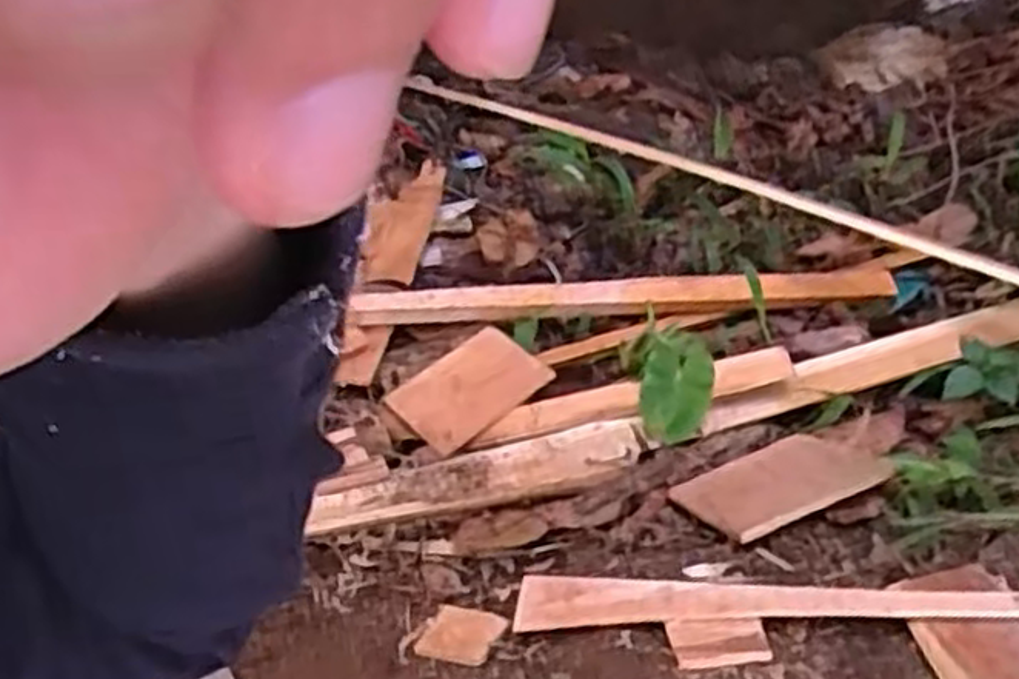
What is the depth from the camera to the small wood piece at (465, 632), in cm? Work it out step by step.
Edges: (420, 627), (496, 644)
Physical size parallel to the image plane ≈ 6.3 cm
Apparent size = √((496 - 420)² + (644 - 627)²) = 78 px
Focal length ≈ 1050 px
Distance = focal length × physical size / apparent size = 1050 × 6.3 / 78 = 84.8 cm
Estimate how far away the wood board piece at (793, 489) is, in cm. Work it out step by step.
Edges: (670, 500), (890, 463)
Physical size parallel to the image plane ≈ 20.0 cm
Apparent size = √((890 - 670)² + (500 - 463)²) = 223 px
Distance = focal length × physical size / apparent size = 1050 × 20.0 / 223 = 94.2 cm
